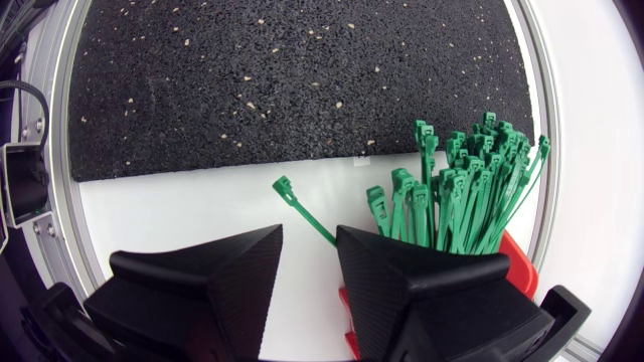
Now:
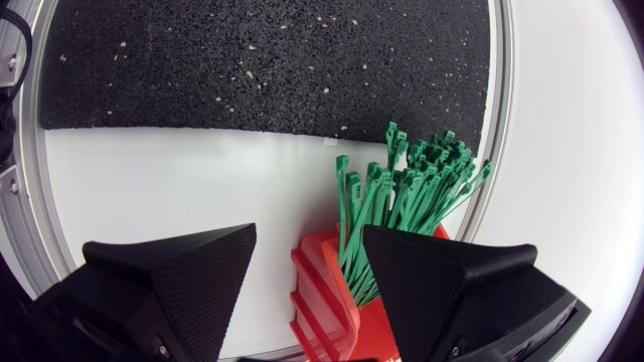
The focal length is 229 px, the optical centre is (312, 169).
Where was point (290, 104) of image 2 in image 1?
[301, 127]
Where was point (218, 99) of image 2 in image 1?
[224, 135]
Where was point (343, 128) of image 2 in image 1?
[370, 142]
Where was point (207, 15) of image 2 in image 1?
[198, 58]
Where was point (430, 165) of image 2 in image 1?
[472, 159]
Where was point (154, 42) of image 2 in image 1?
[156, 93]
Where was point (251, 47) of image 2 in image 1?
[246, 78]
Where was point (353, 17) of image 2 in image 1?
[348, 21]
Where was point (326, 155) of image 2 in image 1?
[361, 178]
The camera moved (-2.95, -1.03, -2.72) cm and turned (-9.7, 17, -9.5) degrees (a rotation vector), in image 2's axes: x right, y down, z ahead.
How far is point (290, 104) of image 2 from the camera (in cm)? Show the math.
Same point in image 1: (301, 127)
Lens distortion: small
With the camera's turn undone = (301, 127) rotated by (9.7, -17, 9.5) degrees = (239, 74)
Shift in x = 239 - 290 = -51 px
Pixels from centre = 239 - 312 = -73 px
Depth = (focal length * move right - pixels from centre * move ahead) / shift = (229 * (-2.95) - (-73) * (-2.72)) / (-51) = (-675.55 - 198.56) / (-51) = -874.11 / (-51) = 17.1 cm
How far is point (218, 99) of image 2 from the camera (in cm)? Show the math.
Same point in image 1: (224, 135)
Lens distortion: too large to triangulate
Depth by eye ~ 14.9 cm
